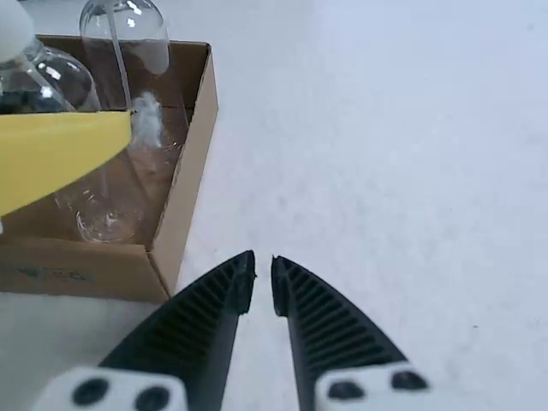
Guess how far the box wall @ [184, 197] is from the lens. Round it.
21 centimeters.
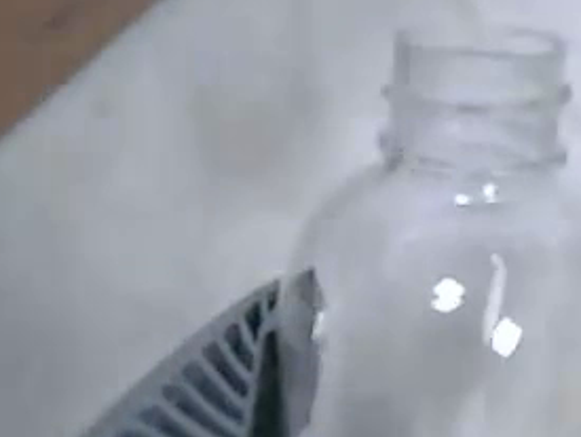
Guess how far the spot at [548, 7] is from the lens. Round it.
16 centimeters.
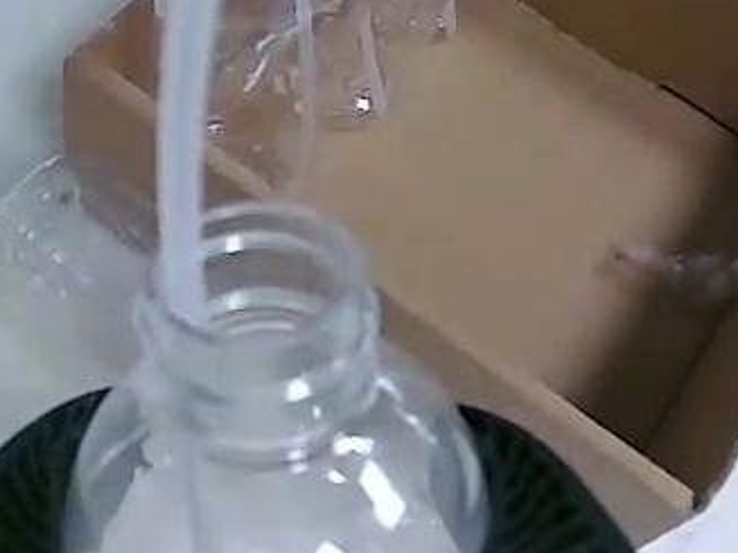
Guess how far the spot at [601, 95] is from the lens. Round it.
31 centimeters.
